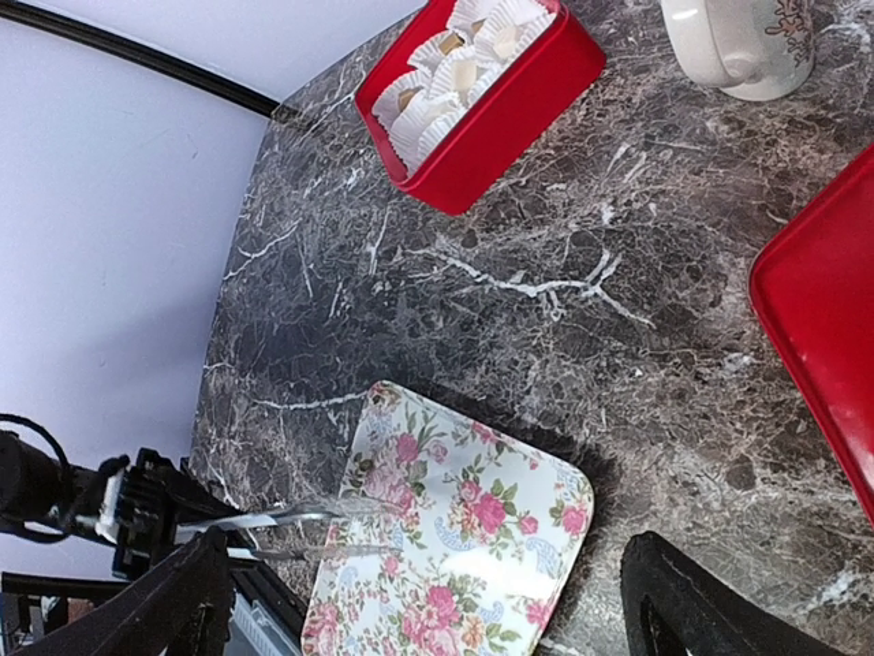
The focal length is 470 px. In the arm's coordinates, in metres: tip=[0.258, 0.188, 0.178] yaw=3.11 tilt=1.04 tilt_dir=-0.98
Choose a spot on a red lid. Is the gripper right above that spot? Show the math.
Red lid: at (811, 286)
Where the gripper would land: (663, 504)
Offset right in the picture ≈ 0.095 m
Offset up in the picture ≈ 0.092 m
Picture right, in the arm's axes = (cos(yaw), sin(yaw)) = (cos(3.11), sin(3.11)) = (-1.000, 0.032)
Picture up, in the arm's axes = (-sin(yaw), cos(yaw)) = (-0.032, -1.000)
Move = offset right · picture right + offset up · picture up = 0.095 · (-1.000, 0.032) + 0.092 · (-0.032, -1.000) = (-0.098, -0.089) m
New position = tip + move = (0.258, 0.188) + (-0.098, -0.089) = (0.160, 0.099) m
Distance to move = √((-0.098)² + (-0.089)²) = 0.132 m
Lined up (within 0.02 m)? 0.132 ≥ 0.02, so no
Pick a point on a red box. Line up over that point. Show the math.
Red box: at (563, 62)
Where the gripper would land: (663, 504)
Offset right in the picture ≈ 0.000 m
Offset up in the picture ≈ 0.277 m
Picture right, in the arm's axes = (cos(yaw), sin(yaw)) = (cos(3.11), sin(3.11)) = (-1.000, 0.032)
Picture up, in the arm's axes = (-sin(yaw), cos(yaw)) = (-0.032, -1.000)
Move = offset right · picture right + offset up · picture up = 0.000 · (-1.000, 0.032) + 0.277 · (-0.032, -1.000) = (-0.009, -0.277) m
New position = tip + move = (0.258, 0.188) + (-0.009, -0.277) = (0.249, -0.089) m
Distance to move = √((-0.009)² + (-0.277)²) = 0.277 m
Lined up before the move (within 0.02 m)? 0.277 ≥ 0.02, so no
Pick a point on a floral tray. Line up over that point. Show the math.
Floral tray: at (486, 533)
Where the gripper would land: (663, 504)
Offset right in the picture ≈ -0.116 m
Offset up in the picture ≈ -0.015 m
Picture right, in the arm's axes = (cos(yaw), sin(yaw)) = (cos(3.11), sin(3.11)) = (-1.000, 0.032)
Picture up, in the arm's axes = (-sin(yaw), cos(yaw)) = (-0.032, -1.000)
Move = offset right · picture right + offset up · picture up = -0.116 · (-1.000, 0.032) + (-0.015) · (-0.032, -1.000) = (0.116, 0.011) m
New position = tip + move = (0.258, 0.188) + (0.116, 0.011) = (0.374, 0.199) m
Distance to move = √(0.116² + 0.011²) = 0.117 m
Lined up before the move (within 0.02 m)? 0.117 ≥ 0.02, so no
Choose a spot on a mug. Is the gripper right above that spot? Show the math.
Mug: at (747, 48)
Where the gripper would land: (663, 504)
Offset right in the picture ≈ 0.108 m
Offset up in the picture ≈ 0.198 m
Picture right, in the arm's axes = (cos(yaw), sin(yaw)) = (cos(3.11), sin(3.11)) = (-1.000, 0.032)
Picture up, in the arm's axes = (-sin(yaw), cos(yaw)) = (-0.032, -1.000)
Move = offset right · picture right + offset up · picture up = 0.108 · (-1.000, 0.032) + 0.198 · (-0.032, -1.000) = (-0.114, -0.195) m
New position = tip + move = (0.258, 0.188) + (-0.114, -0.195) = (0.144, -0.007) m
Distance to move = √((-0.114)² + (-0.195)²) = 0.226 m
Lined up (within 0.02 m)? 0.226 ≥ 0.02, so no
